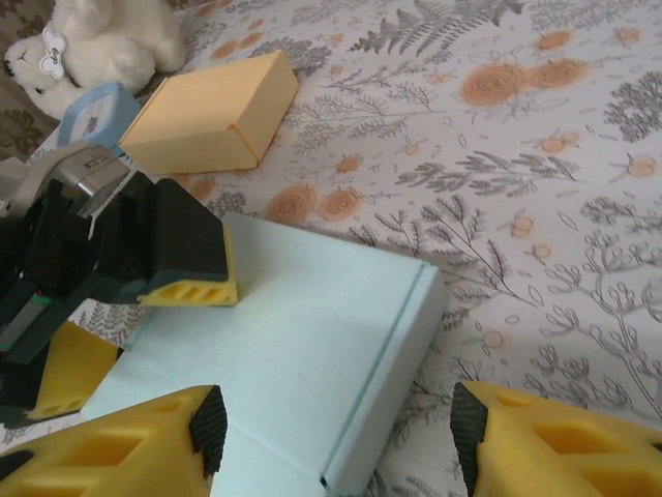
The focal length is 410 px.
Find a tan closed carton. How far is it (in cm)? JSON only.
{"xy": [212, 114], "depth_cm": 34.2}
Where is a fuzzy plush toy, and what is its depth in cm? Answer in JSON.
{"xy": [98, 41], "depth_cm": 46.9}
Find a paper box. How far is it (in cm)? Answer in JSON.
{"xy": [310, 353], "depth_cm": 18.1}
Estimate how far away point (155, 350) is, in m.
0.219
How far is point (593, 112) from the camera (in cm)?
24.5
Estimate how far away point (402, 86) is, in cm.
33.2
